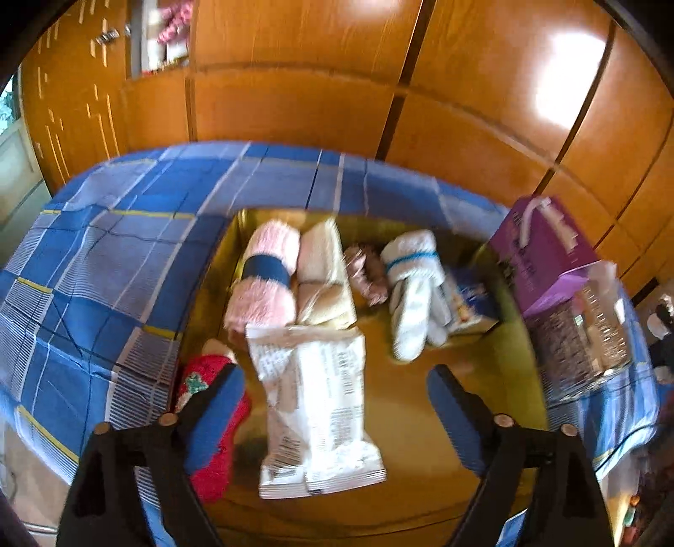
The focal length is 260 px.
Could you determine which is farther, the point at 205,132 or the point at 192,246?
the point at 205,132

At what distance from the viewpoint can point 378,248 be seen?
27.5cm

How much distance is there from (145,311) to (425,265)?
0.900ft

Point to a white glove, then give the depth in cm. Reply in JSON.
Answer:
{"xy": [414, 294], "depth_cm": 22.7}

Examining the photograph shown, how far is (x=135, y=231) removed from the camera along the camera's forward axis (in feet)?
0.841

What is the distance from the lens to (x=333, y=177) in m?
0.374

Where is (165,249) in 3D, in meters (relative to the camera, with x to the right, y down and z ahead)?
(-0.193, -0.051, 0.249)

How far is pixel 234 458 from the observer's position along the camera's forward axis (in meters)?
0.151

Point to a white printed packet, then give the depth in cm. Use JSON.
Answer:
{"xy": [316, 399], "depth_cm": 15.2}

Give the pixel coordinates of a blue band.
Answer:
(266, 273)

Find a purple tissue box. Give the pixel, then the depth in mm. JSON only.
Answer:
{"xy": [543, 248], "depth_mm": 179}

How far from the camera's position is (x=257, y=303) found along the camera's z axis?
7.24 inches

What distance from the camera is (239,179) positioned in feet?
1.116

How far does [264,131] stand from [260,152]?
0.064 m

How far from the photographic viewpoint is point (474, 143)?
1.276 ft

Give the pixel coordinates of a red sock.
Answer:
[219, 465]

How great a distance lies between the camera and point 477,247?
0.266 metres

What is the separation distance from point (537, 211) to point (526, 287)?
77 mm

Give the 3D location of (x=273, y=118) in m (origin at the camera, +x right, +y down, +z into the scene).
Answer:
(-0.113, -0.326, 0.390)

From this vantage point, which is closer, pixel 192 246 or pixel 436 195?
pixel 192 246

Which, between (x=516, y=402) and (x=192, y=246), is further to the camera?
(x=192, y=246)

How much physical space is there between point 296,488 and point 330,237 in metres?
0.210

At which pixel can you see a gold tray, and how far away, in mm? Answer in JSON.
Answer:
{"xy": [484, 378], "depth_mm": 221}
